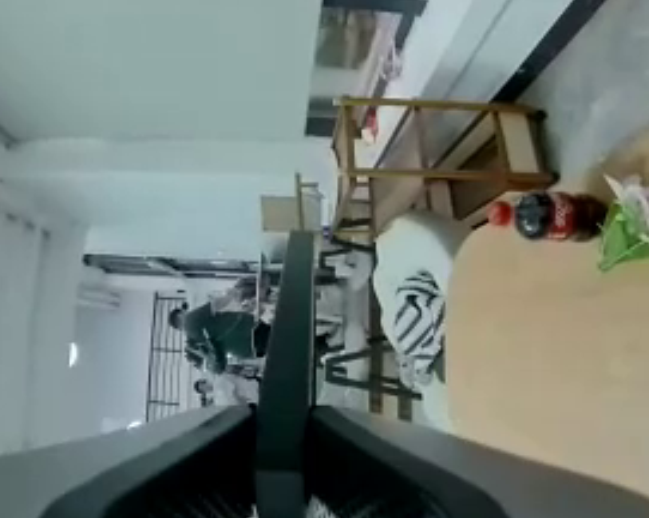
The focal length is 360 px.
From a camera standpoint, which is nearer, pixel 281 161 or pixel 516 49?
pixel 516 49

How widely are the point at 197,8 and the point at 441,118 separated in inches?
37.86

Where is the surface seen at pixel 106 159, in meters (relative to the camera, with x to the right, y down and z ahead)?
(-1.203, -0.545, 1.749)

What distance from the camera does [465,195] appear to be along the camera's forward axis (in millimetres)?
1535

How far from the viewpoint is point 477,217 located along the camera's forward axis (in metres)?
1.44

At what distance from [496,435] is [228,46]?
4.650 feet

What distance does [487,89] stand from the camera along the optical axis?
1.15m

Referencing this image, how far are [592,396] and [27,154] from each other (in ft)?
8.54

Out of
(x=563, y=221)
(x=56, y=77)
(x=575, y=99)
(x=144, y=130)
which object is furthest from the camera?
(x=144, y=130)

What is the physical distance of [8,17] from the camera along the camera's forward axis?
0.86 m

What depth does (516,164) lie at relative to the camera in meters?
1.02

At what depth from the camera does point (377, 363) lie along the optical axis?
7.594 ft

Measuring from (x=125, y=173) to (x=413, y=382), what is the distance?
1.79 meters

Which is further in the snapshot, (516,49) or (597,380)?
(516,49)

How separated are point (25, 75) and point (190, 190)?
108.5cm

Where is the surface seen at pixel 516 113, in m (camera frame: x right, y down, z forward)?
(0.632, -0.461, 1.067)

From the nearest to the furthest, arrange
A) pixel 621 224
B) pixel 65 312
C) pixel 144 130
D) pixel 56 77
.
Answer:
pixel 621 224 < pixel 56 77 < pixel 144 130 < pixel 65 312

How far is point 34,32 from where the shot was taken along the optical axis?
3.133ft

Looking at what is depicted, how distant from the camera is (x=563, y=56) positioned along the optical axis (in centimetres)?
94.2

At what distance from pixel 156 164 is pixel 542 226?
1863 millimetres

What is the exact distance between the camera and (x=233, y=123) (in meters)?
1.69

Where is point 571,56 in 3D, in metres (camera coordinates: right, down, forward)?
(0.769, -0.601, 0.912)

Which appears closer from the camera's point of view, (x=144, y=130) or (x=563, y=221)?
(x=563, y=221)
